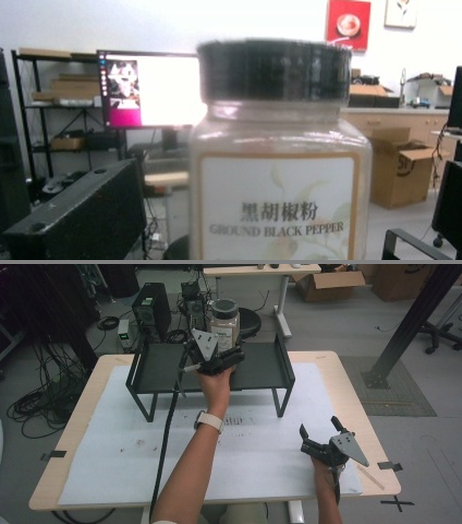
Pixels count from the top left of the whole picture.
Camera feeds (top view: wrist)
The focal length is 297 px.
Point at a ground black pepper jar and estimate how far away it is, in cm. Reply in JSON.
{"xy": [279, 193], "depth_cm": 9.8}
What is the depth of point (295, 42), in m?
0.10
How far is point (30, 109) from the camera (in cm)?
249.1
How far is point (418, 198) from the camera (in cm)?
251.3
